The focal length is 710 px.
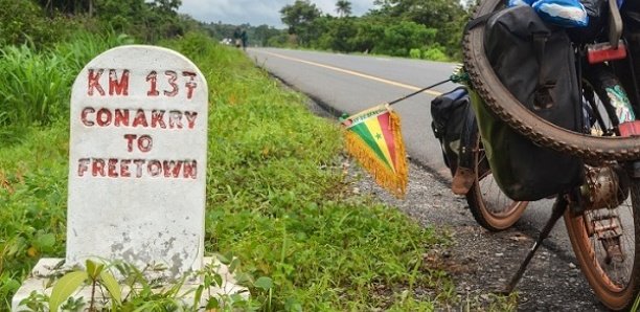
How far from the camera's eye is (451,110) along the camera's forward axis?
11.5 feet

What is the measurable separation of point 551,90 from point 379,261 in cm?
113

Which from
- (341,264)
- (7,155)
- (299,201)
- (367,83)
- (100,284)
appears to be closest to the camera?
(100,284)

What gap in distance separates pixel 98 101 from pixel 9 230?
0.96m

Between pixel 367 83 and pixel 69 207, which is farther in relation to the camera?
pixel 367 83

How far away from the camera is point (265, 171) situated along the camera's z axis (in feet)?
14.3

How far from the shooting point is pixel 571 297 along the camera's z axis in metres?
2.87

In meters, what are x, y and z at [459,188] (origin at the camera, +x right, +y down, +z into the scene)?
(0.69, 0.16, 3.53)

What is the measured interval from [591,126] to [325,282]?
1195mm

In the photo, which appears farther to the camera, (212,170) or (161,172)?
(212,170)

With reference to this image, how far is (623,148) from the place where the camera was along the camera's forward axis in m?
2.25

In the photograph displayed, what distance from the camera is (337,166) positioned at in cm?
493

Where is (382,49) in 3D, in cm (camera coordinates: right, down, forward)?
(402, -686, 4619)

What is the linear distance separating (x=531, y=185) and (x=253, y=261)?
3.63 feet

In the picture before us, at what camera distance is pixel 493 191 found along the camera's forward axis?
149 inches

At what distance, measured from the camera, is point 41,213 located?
10.7ft

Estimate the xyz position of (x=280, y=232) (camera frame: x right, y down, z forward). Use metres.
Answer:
(-0.18, 0.35, 3.24)

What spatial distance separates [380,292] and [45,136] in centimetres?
370

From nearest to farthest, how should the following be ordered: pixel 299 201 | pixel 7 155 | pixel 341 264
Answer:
pixel 341 264
pixel 299 201
pixel 7 155

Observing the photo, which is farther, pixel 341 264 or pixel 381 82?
pixel 381 82

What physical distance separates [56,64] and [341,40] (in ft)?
173

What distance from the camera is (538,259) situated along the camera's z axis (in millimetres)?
3311

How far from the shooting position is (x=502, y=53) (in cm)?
236
